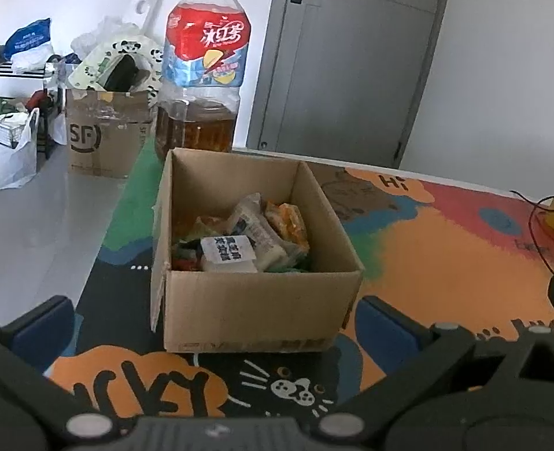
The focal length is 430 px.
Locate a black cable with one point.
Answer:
[532,228]

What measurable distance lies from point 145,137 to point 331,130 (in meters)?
0.97

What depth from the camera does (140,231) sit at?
47.7 centimetres

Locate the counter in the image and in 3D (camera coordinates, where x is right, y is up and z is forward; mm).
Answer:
[451,262], at (246, -54, 567)

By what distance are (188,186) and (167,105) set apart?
0.491 ft

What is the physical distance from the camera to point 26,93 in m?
1.88

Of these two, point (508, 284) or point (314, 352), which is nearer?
point (314, 352)

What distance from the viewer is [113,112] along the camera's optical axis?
169.0 cm

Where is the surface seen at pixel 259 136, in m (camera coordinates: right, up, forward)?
(-0.087, 0.455, 2.188)

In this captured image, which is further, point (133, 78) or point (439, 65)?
point (439, 65)

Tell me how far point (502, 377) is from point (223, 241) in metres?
0.31

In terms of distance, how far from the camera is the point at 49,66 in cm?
152.8

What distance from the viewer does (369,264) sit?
1.726 ft

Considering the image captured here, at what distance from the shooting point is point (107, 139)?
5.784ft

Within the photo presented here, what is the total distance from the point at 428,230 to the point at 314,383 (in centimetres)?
35.8

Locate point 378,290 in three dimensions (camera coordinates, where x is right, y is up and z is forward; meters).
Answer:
(0.118, -0.076, 0.486)

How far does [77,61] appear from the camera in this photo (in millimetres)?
1560

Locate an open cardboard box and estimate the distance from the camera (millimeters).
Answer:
(255,308), 324 millimeters

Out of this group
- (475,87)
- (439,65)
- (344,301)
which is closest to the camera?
(344,301)

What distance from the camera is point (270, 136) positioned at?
2.20 m
